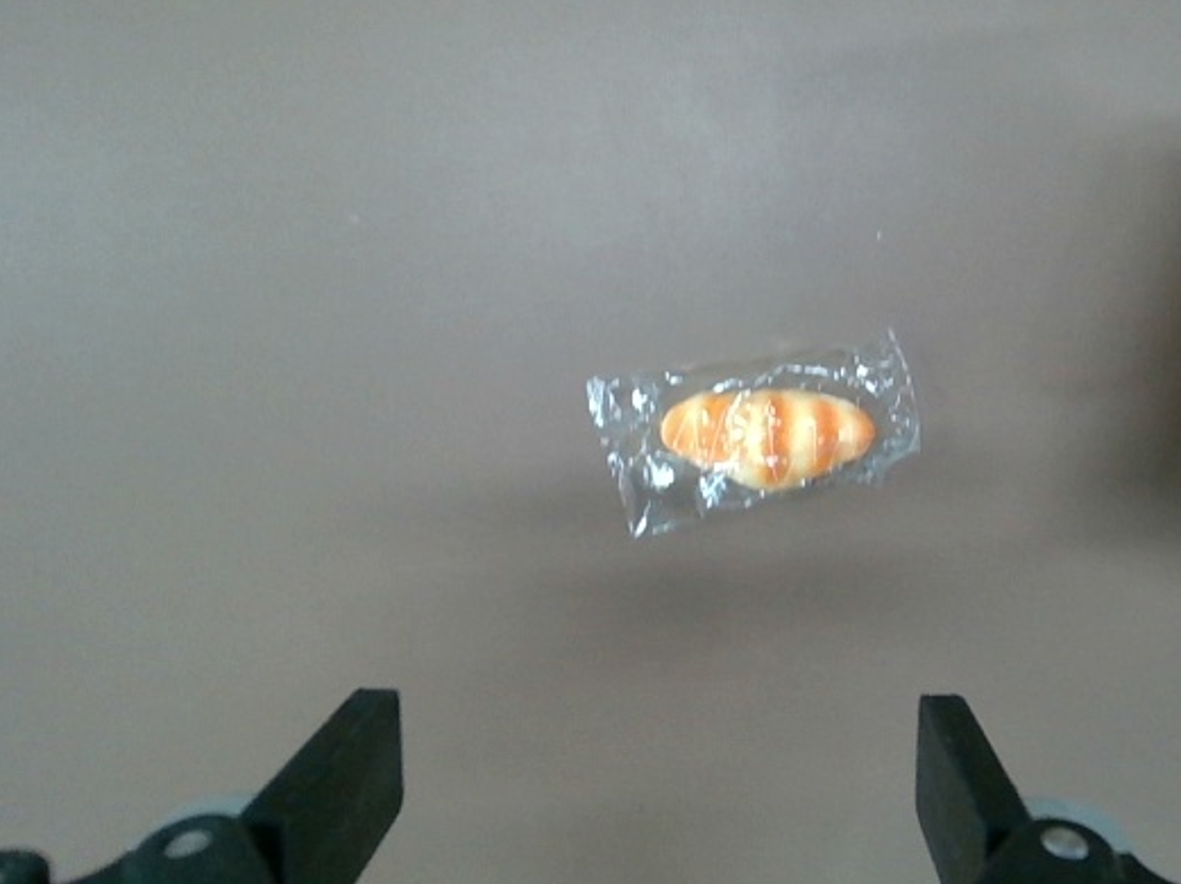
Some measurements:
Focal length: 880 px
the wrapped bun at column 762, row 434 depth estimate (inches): 21.8
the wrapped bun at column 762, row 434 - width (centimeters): 6.5
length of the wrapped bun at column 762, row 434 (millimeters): 134
